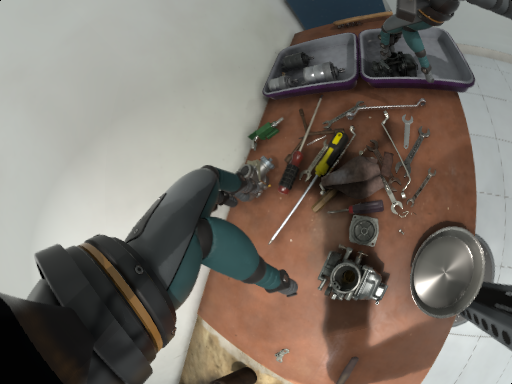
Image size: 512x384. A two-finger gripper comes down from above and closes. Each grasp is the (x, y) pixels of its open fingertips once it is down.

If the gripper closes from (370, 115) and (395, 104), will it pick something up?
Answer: Yes

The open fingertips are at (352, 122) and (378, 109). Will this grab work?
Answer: No

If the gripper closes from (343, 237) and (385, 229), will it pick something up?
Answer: Yes

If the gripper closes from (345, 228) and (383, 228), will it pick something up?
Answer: Yes

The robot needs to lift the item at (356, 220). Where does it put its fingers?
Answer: [[345, 229], [383, 233]]

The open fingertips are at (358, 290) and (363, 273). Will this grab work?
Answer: No

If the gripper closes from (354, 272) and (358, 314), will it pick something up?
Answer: No

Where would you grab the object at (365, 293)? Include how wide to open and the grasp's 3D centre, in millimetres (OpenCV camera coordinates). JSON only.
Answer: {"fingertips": [[354, 304], [366, 258]], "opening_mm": 79, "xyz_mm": [168, 144, 254]}

